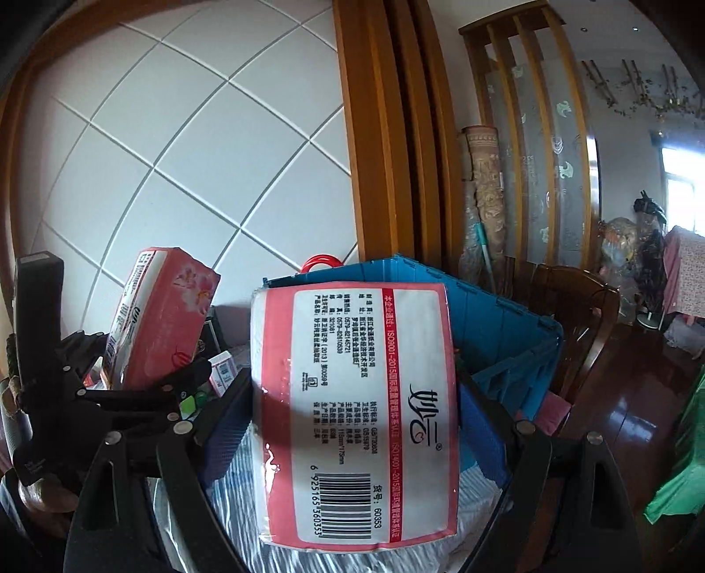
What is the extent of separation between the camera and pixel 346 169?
3.263 ft

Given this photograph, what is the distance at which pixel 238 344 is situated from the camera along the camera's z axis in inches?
39.76

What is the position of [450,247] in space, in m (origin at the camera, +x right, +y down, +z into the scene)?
(0.435, -0.228, 1.138)

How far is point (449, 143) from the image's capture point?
38.44 inches

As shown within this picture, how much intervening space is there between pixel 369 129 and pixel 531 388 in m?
0.957

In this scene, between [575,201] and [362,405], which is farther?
[575,201]

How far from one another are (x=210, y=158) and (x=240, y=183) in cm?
15.3

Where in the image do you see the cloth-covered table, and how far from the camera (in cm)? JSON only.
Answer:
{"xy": [247, 485], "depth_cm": 43.0}

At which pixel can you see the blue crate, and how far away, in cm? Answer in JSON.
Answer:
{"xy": [502, 326], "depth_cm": 42.4}

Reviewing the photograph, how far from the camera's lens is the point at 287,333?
0.106 meters

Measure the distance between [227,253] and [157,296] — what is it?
0.855m

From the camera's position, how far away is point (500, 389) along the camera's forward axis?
0.291m

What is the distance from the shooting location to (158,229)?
0.764 m

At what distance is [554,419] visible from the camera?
76.8 cm

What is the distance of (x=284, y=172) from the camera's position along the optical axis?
0.904 m

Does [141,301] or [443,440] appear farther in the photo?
[141,301]

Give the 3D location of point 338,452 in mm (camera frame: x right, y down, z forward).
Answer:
(-5, 56, 88)

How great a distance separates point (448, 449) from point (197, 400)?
30.38 inches

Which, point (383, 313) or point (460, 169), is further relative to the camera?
point (460, 169)
